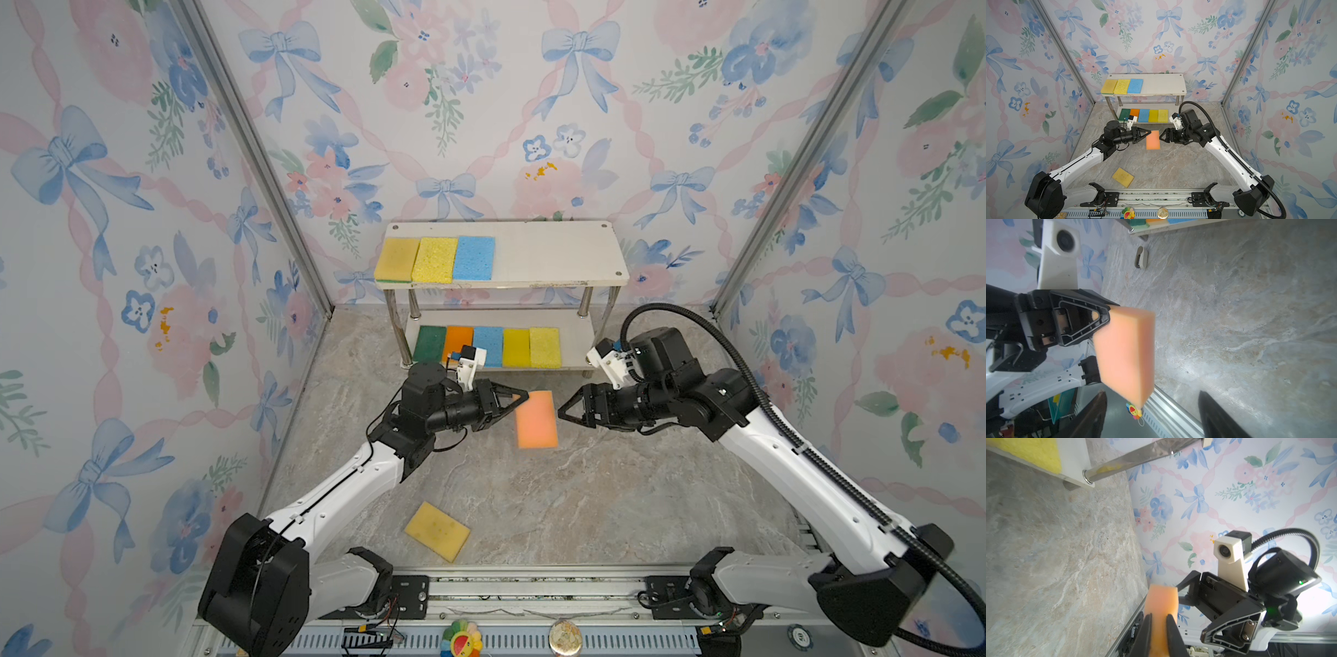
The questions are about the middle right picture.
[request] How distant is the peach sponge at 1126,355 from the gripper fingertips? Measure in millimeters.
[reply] roughly 52 millimeters
